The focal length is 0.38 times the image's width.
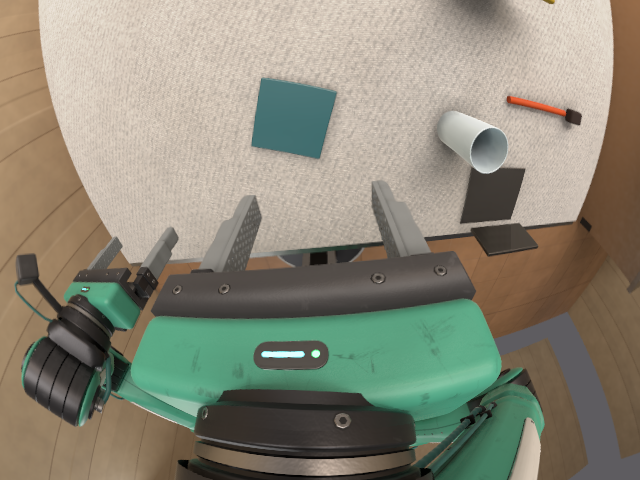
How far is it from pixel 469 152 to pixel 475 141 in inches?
4.40

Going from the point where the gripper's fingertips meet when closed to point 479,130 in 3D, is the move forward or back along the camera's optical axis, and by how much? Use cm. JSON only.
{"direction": "forward", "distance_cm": 10.7}

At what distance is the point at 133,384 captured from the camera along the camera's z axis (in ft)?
1.217

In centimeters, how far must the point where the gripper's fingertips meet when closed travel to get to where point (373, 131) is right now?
30.8

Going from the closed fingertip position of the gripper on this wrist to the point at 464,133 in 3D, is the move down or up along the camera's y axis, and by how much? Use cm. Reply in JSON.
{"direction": "up", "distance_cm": 13.3}

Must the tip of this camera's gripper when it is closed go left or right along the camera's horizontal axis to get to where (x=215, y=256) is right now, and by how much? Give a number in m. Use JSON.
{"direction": "left", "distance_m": 0.047}

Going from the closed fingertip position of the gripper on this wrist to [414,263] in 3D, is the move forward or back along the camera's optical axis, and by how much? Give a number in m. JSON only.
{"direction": "back", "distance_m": 0.088}

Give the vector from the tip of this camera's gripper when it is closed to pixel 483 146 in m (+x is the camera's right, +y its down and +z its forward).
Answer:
(0.290, -0.136, 0.175)

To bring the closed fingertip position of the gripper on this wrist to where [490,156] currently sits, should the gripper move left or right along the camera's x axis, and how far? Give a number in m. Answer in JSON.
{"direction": "right", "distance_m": 0.287}

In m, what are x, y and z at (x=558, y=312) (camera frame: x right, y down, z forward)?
(4.312, 1.311, 2.744)

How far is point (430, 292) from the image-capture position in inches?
2.56

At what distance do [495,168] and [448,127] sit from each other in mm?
106

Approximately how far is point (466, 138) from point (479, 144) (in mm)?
91

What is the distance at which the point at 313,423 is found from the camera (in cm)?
3.6

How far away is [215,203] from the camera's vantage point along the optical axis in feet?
1.626

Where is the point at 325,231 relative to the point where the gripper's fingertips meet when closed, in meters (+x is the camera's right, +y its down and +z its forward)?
(0.016, 0.008, 0.382)

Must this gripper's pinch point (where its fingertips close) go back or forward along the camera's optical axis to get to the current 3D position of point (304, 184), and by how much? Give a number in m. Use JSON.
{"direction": "forward", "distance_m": 0.308}

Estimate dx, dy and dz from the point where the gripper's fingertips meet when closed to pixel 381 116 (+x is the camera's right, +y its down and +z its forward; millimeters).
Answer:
(112, -190, 220)

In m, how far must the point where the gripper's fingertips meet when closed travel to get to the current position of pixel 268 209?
0.363

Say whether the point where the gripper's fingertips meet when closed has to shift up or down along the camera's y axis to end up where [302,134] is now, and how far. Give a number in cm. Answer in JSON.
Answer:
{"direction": "up", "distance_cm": 15.8}
